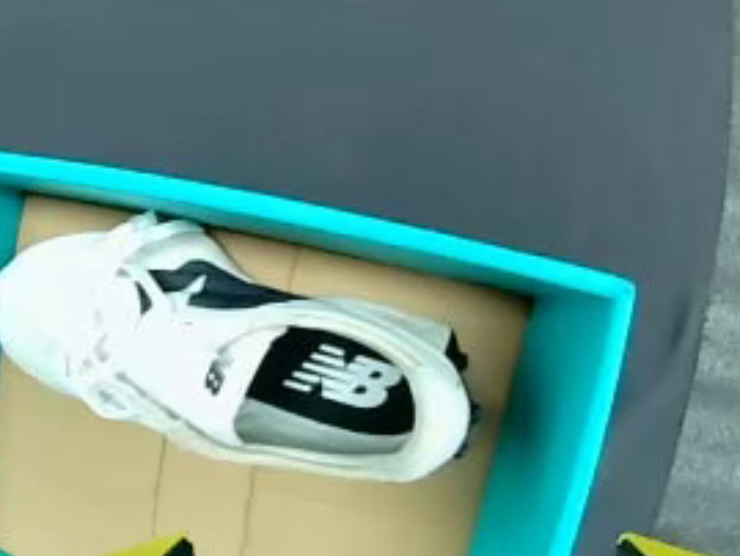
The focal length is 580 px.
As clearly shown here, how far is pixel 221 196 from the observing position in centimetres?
21.9

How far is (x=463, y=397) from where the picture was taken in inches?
9.68

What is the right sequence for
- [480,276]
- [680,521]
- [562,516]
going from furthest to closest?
[680,521] > [480,276] > [562,516]

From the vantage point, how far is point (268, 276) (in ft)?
1.152

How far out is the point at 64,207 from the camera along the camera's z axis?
1.181ft

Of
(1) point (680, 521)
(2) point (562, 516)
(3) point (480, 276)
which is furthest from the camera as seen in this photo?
(1) point (680, 521)

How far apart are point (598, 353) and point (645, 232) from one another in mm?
166

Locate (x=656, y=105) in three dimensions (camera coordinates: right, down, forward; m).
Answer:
(0.193, -0.122, 0.353)

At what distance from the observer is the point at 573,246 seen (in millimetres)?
351

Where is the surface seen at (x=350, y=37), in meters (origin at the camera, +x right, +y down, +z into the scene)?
(-0.014, -0.159, 0.362)

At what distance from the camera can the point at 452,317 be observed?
1.140ft

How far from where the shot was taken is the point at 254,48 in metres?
0.364

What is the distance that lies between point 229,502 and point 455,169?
256 millimetres

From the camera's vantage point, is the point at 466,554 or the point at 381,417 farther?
the point at 466,554

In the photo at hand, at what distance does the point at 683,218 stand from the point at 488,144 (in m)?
0.142

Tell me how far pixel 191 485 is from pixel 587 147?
33.9 cm

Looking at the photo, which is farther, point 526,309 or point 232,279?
point 526,309

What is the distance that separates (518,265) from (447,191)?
0.150 m

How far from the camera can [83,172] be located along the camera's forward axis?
0.222 meters

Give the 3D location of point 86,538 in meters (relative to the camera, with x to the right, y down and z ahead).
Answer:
(-0.207, 0.180, 0.351)

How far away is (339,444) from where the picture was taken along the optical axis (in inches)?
11.21

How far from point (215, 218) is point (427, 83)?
0.168 metres

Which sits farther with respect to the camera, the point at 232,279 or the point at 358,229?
the point at 232,279
